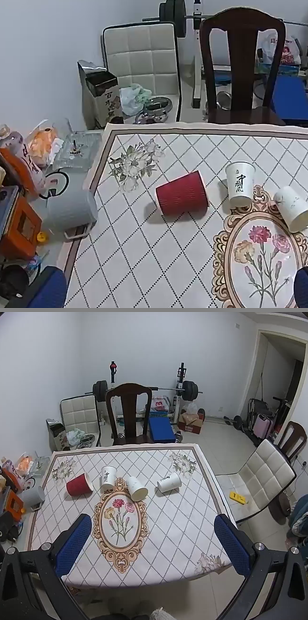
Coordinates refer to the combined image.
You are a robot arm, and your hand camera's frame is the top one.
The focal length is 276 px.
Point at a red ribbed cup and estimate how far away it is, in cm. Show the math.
Location: (182, 193)
Edges: (159, 204), (205, 189)
Size in the image = √((205 - 159)² + (204 - 189)²) = 48 px
Physical size ≈ 10.2 cm
Distance from the camera = focal length × physical size / size in the image = 276 × 10.2 / 48 = 58.6 cm
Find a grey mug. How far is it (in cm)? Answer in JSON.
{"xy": [70, 211], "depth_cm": 56.8}
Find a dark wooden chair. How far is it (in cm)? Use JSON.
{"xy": [242, 63], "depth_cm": 122.5}
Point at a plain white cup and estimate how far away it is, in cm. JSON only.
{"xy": [295, 208], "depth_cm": 54.1}
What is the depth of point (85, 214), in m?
0.58
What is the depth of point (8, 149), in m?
0.56
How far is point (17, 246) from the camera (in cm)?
51.6
